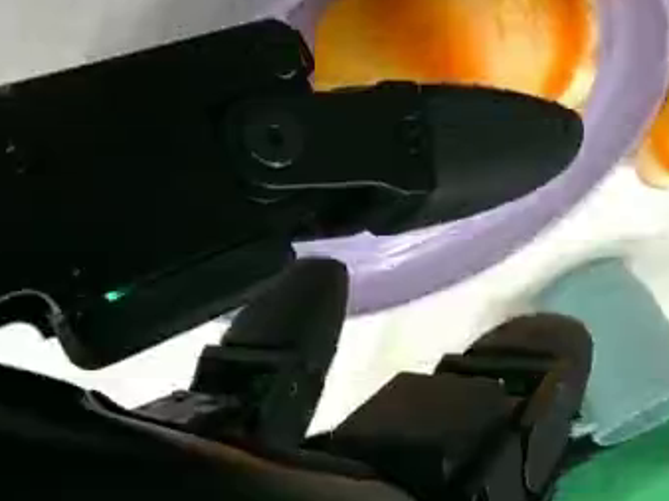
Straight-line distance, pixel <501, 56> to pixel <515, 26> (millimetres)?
9 mm.
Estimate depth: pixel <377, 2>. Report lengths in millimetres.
219 mm.
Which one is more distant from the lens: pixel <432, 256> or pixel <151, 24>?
Pixel <432, 256>.
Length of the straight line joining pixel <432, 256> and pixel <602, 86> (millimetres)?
104 mm.
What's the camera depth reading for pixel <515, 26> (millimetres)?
216 mm.
